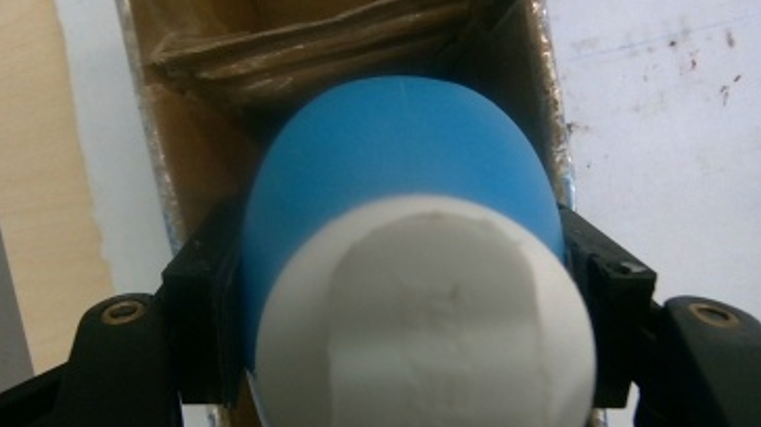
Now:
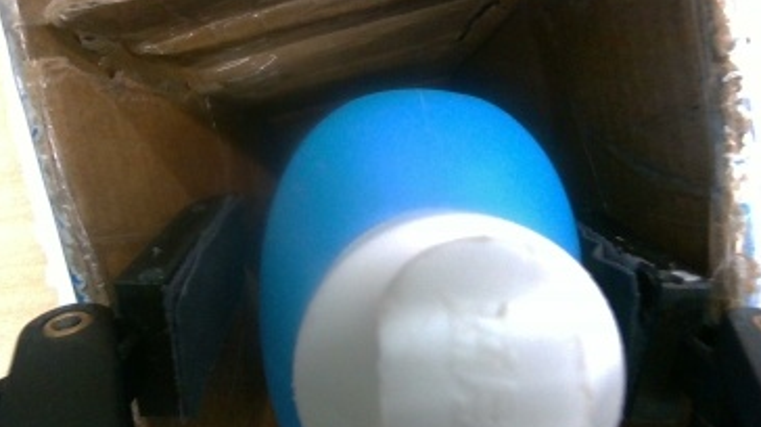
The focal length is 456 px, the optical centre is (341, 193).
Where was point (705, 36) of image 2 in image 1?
[538, 79]
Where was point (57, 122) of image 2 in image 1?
[158, 123]
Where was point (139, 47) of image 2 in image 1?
[199, 74]
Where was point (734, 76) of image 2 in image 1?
[553, 102]
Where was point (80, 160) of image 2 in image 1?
[170, 146]
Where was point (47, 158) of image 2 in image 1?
[153, 144]
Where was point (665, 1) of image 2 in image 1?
[523, 56]
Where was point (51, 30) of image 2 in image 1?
[153, 67]
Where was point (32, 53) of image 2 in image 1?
[145, 82]
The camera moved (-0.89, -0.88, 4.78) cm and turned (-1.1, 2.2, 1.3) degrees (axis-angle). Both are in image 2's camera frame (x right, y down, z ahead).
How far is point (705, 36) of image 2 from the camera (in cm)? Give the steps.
In image 1: (538, 79)
Lens distortion: small
Without the rotation = (538, 79) rotated by (1.1, -2.2, -1.3) degrees = (516, 67)
Parallax in x = 516 − 705 = -189 px
Pixels from centre = 516 − 341 = 175 px
Depth = (focal length × move right − pixels from centre × move ahead) ÷ parallax = (456 × (-0.89) − 175 × 4.78) ÷ (-189) = (-405.84 − 836.5) ÷ (-189) = -1242.34 ÷ (-189) = 6.6 cm
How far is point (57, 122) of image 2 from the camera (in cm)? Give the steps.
In image 1: (158, 123)
Lens distortion: small
Without the rotation = (158, 123) rotated by (1.1, -2.2, -1.3) degrees = (135, 117)
Parallax in x = 135 − 57 = 78 px
Pixels from centre = 135 − 341 = -206 px
Depth = (focal length × move right − pixels from centre × move ahead) ÷ parallax = (456 × (-0.89) − (-206) × 4.78) ÷ 78 = (-405.84 − (-984.68)) ÷ 78 = 578.84 ÷ 78 = 7.4 cm
